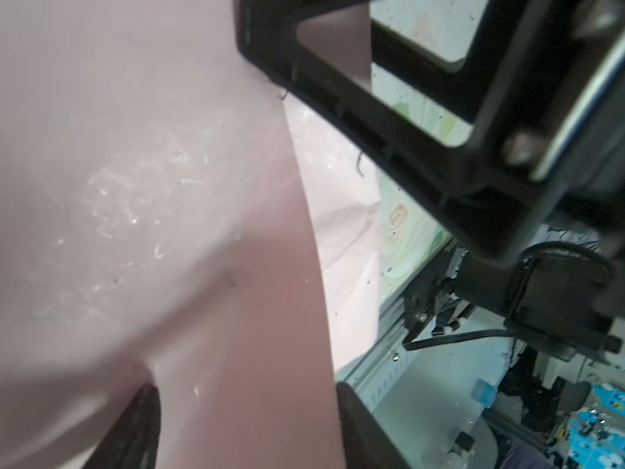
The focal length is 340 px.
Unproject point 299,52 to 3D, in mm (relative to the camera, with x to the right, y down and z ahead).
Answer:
(-3, -40, 79)

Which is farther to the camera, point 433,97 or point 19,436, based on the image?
point 433,97

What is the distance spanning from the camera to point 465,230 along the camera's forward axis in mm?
82

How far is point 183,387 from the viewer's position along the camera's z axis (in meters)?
0.099

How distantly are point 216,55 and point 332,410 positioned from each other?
0.092 meters

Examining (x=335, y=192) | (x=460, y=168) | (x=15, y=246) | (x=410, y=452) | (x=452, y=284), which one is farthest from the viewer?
(x=410, y=452)

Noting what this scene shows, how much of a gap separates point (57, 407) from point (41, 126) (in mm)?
62

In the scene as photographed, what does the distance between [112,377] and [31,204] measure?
0.047m

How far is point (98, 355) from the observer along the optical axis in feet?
0.259

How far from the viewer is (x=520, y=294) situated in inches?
15.37

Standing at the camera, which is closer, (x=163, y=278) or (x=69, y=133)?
(x=69, y=133)

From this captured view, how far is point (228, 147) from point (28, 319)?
2.33 inches

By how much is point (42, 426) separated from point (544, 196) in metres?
0.116

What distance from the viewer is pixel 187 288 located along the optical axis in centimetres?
9.3

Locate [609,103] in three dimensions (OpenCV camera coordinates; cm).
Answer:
(4.4, -1.9, 6.1)

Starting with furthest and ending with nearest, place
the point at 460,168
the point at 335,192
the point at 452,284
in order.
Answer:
1. the point at 452,284
2. the point at 335,192
3. the point at 460,168

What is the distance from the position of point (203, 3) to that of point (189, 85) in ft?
0.055

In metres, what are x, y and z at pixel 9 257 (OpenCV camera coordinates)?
(-0.060, 0.005, 0.059)

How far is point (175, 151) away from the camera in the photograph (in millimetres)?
77

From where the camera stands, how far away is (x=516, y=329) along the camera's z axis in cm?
40.5

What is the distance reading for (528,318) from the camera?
39.0cm

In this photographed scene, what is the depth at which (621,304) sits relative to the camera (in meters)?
0.077

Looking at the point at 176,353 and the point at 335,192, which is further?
the point at 335,192
